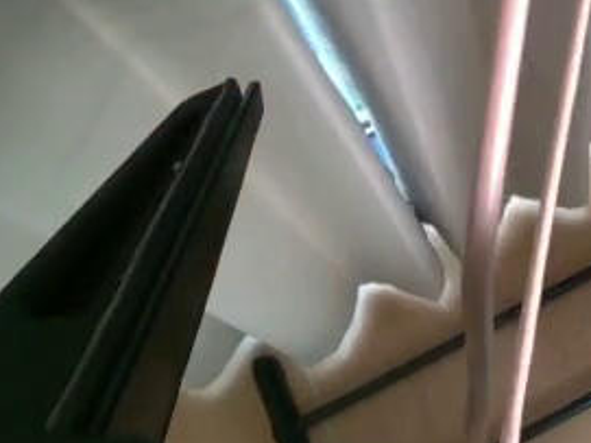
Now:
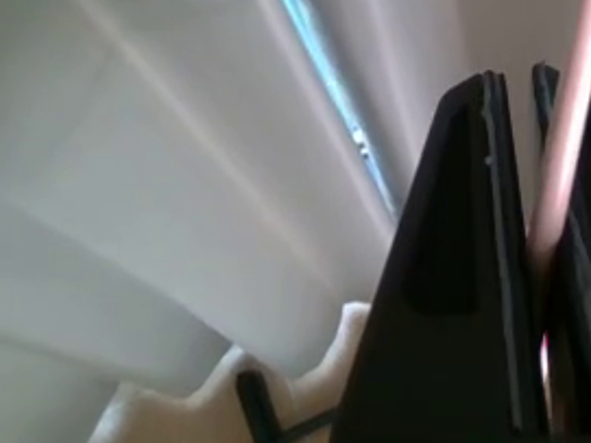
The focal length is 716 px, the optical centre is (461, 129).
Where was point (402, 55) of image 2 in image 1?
[405, 29]
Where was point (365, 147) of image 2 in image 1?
[371, 128]
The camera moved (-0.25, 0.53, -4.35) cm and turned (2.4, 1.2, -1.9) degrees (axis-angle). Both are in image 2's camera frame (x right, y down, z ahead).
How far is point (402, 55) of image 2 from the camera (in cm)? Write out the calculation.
In image 1: (405, 29)
Lens distortion: small
With the camera's turn undone = (405, 29) rotated by (-2.4, -1.2, 1.9) degrees = (393, 57)
Disparity in x = 393 - 402 = -9 px, too small to triangulate
Depth by eye ~ 56.0 cm
